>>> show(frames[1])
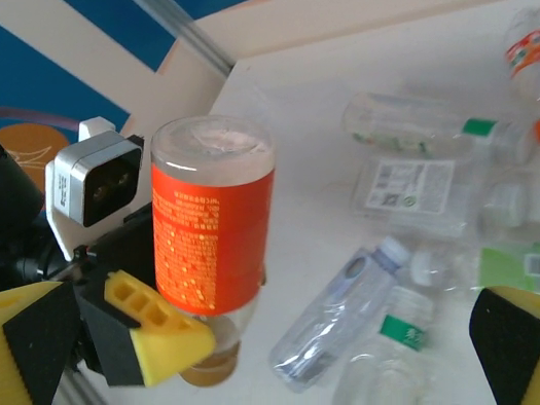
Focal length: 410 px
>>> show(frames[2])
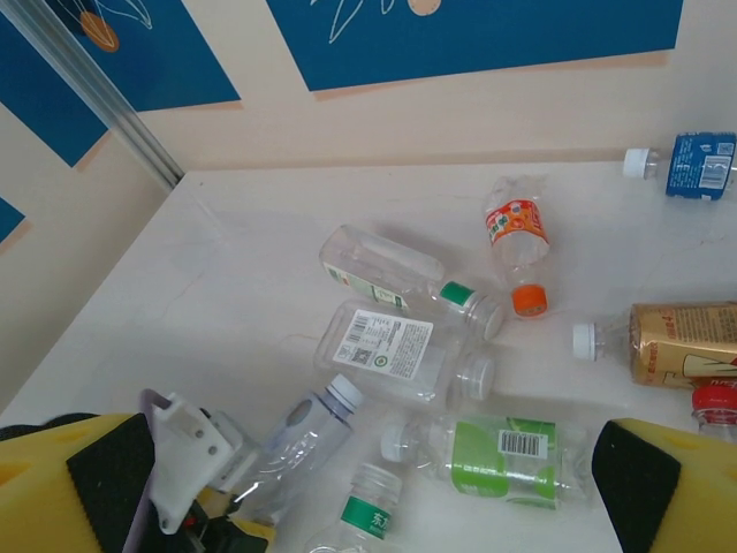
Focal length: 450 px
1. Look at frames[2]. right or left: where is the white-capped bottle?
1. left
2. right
2
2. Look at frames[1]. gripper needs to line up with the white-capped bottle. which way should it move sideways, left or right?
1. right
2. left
1
